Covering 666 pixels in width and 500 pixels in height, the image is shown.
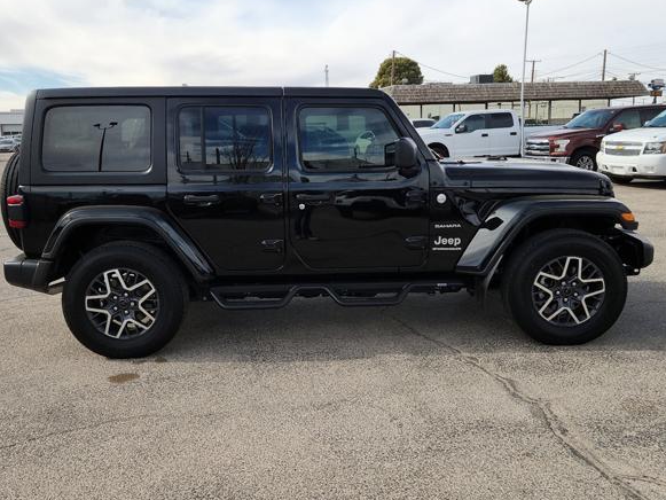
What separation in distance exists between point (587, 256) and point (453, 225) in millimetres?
970

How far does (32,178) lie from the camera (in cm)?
386

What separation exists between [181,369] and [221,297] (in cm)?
57

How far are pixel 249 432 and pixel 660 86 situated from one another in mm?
30279

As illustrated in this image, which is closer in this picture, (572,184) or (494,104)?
(572,184)

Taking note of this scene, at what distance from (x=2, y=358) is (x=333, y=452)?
107 inches

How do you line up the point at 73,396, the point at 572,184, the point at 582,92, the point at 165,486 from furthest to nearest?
the point at 582,92 > the point at 572,184 > the point at 73,396 > the point at 165,486

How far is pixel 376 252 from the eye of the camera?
4.10m

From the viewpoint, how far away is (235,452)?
2.82 m

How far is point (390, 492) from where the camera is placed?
2.49 metres

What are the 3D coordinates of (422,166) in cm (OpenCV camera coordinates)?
(65, -60, 405)

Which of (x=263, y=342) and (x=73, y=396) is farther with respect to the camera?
(x=263, y=342)

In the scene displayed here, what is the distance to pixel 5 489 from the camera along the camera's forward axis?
100 inches

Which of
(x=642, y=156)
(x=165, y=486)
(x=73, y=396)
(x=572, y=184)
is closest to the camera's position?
(x=165, y=486)

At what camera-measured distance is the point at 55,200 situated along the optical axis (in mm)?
3859

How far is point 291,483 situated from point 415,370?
141 centimetres

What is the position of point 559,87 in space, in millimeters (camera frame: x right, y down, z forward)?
(16189, -11574, 39892)

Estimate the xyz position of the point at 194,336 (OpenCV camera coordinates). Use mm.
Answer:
(-1107, 691, 4453)

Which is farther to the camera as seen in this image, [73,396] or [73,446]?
[73,396]

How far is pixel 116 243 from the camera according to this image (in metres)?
3.93

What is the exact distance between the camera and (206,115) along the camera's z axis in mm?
3925

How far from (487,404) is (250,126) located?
2421mm

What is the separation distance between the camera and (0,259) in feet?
23.8
